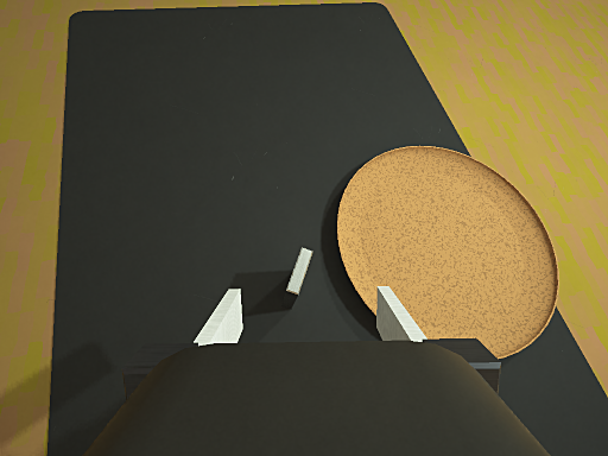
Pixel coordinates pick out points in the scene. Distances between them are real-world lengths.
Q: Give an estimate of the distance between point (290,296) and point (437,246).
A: 0.145 m.
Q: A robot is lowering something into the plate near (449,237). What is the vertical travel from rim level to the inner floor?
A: 0.011 m.
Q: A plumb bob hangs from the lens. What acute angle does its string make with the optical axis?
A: 26°.
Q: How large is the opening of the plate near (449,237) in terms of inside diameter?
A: 0.188 m.
